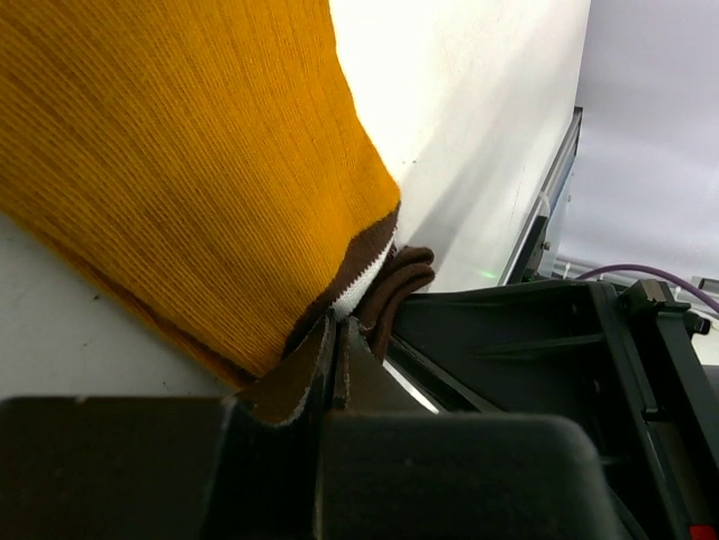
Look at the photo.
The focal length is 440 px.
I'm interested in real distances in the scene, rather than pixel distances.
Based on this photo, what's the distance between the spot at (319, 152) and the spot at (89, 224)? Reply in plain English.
Measured in 3D, the distance from the spot at (319, 152) to the spot at (89, 224) is 0.061 m.
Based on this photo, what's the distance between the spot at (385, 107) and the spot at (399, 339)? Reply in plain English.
Measured in 3D, the distance from the spot at (385, 107) to the spot at (399, 339) is 0.082 m.
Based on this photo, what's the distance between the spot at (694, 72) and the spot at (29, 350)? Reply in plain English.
Measured in 3D, the distance from the spot at (694, 72) to the spot at (29, 350) is 0.631 m.
